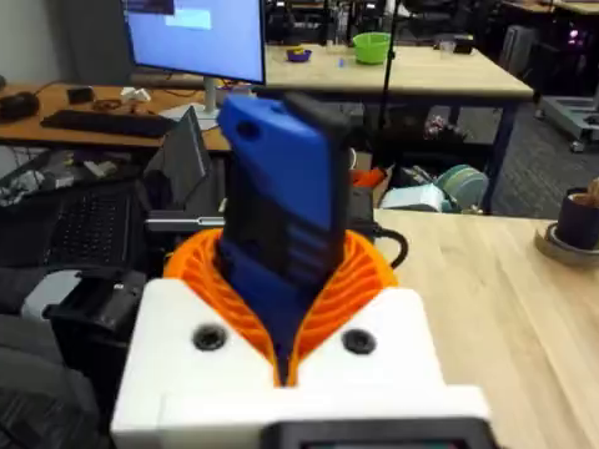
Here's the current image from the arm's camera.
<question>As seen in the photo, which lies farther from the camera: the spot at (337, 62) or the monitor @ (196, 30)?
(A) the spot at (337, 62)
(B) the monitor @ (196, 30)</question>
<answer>(A) the spot at (337, 62)</answer>
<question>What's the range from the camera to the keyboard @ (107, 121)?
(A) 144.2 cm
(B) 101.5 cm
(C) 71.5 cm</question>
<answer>(A) 144.2 cm</answer>
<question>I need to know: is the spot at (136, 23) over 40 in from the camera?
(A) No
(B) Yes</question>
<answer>(B) Yes</answer>
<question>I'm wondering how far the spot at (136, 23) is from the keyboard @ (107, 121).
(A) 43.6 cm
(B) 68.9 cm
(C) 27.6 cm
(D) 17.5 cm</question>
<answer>(A) 43.6 cm</answer>
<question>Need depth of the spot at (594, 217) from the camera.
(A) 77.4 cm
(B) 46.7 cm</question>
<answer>(A) 77.4 cm</answer>
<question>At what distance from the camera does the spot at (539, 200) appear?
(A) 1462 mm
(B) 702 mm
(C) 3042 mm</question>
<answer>(C) 3042 mm</answer>
